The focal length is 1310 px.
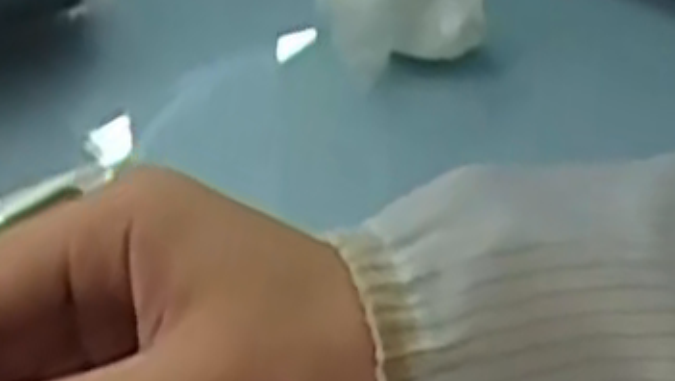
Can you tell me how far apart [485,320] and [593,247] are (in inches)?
1.30

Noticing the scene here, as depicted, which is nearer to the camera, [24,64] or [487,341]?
[487,341]

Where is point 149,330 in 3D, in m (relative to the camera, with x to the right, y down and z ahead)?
(-0.039, 0.029, 0.274)

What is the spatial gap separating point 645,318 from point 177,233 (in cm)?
10.4

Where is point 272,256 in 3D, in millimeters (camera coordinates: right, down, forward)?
(-14, 14, 278)

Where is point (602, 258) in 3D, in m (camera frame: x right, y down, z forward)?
(0.059, 0.015, 0.288)

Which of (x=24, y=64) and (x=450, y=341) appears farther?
(x=24, y=64)

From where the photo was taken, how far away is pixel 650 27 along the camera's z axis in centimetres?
57.2

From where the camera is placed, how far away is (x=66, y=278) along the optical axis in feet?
0.905

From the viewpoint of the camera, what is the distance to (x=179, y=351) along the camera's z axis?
0.859 ft

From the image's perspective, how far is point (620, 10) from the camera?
577 millimetres

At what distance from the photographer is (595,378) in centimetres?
28.5

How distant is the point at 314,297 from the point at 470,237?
3.6cm

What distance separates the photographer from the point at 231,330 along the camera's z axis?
0.264 metres

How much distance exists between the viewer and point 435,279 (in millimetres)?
273

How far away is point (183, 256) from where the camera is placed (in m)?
0.273

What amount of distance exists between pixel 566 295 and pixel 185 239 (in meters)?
0.083

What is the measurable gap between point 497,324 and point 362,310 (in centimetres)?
3.0

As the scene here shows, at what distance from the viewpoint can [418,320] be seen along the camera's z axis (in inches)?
10.55

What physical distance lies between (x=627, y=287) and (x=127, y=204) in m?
0.110

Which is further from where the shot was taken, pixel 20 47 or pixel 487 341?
pixel 20 47
